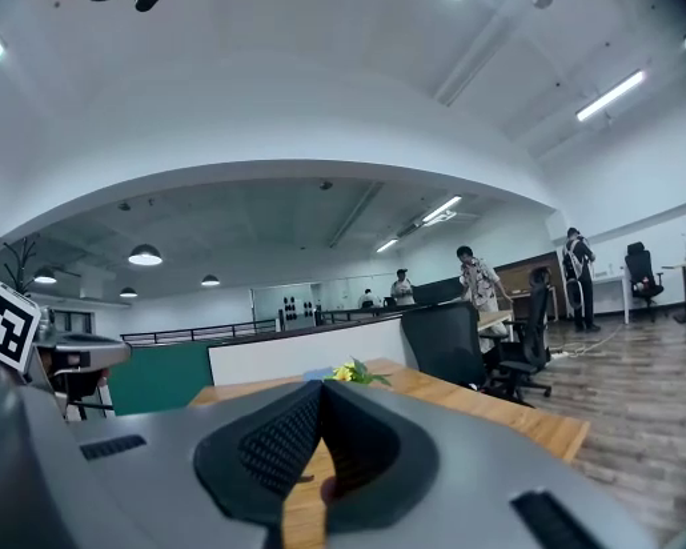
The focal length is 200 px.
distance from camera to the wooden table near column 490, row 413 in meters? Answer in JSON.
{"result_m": 0.41}
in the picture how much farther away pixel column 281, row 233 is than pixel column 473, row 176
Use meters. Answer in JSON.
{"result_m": 3.74}
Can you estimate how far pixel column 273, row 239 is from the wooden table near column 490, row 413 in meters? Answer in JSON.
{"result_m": 6.10}
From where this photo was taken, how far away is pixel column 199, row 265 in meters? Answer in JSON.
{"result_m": 5.24}
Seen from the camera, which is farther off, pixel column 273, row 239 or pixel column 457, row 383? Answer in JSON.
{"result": "pixel column 273, row 239"}
